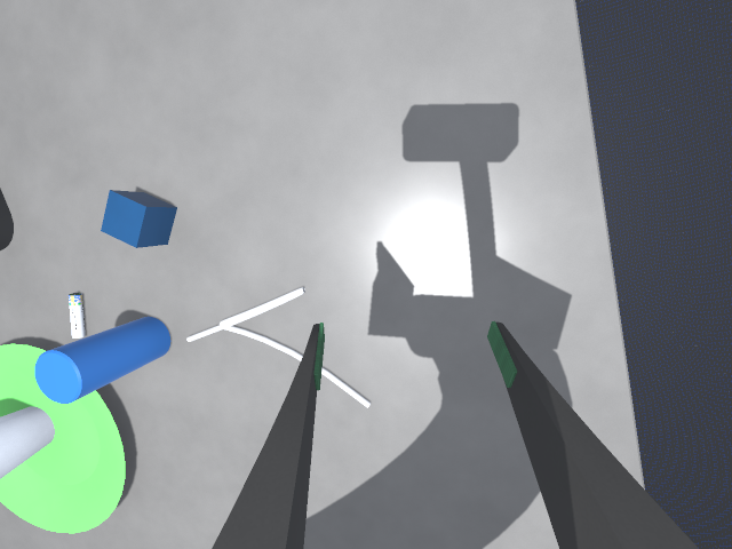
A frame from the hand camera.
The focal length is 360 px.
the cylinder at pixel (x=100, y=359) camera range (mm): 270
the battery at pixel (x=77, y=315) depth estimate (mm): 348
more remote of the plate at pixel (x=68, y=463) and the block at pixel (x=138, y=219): plate
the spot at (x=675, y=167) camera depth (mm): 984
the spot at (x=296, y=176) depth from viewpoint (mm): 289
